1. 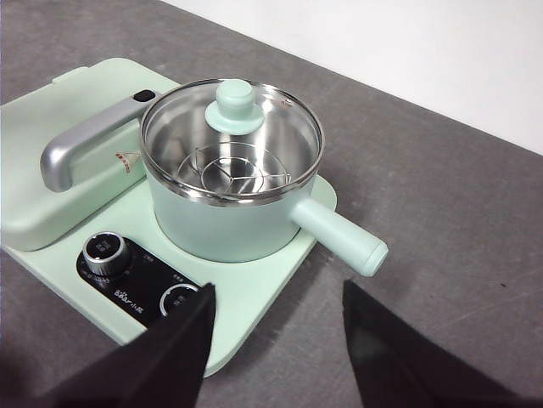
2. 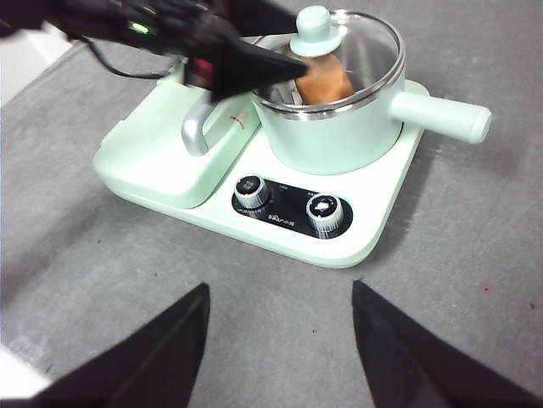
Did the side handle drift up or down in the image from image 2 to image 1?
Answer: down
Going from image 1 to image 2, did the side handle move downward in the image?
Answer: no
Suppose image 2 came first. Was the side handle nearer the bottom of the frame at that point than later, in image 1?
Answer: no
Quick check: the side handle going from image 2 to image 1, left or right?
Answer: left
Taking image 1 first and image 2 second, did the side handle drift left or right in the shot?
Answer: right
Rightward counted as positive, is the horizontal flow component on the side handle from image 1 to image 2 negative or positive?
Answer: positive
